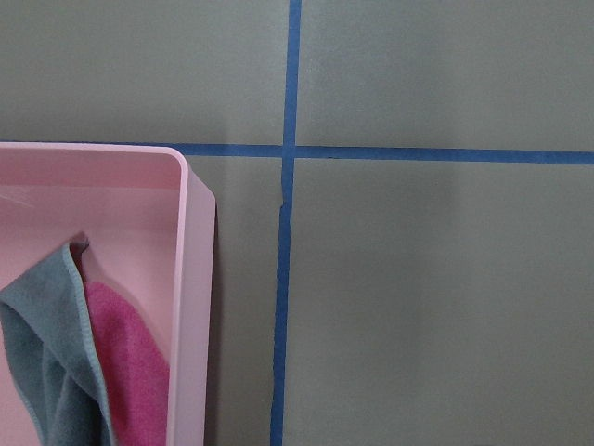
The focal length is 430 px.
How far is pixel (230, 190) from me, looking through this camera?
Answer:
The distance between the lens and pixel (230, 190) is 0.362m.
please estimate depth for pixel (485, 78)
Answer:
Looking through the camera, pixel (485, 78) is about 0.355m away.
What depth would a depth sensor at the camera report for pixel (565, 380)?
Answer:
Measured from the camera, pixel (565, 380) is 0.335m away.
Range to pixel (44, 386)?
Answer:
From where the picture was taken, pixel (44, 386) is about 0.338m away.
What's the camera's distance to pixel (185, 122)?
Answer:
The distance between the lens and pixel (185, 122) is 0.368m.
